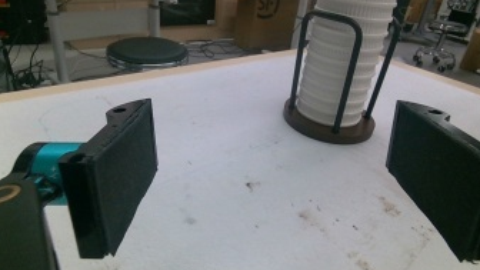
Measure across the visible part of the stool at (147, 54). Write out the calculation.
True size ≈ 30.3 cm
Edge pixels: (106, 54), (187, 54)
Size in pixels = 187 − 106 = 81 px
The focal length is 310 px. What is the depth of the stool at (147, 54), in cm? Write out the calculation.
Depth = focal length × true size / size in pixels = 310 × 30.3 / 81 = 116.0 cm
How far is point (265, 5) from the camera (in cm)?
262.5
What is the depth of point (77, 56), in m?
2.215
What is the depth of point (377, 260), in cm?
20.7
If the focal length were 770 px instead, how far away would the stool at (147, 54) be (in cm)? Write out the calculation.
Depth = focal length × true size / size in pixels = 770 × 30.3 / 81 = 288.0 cm
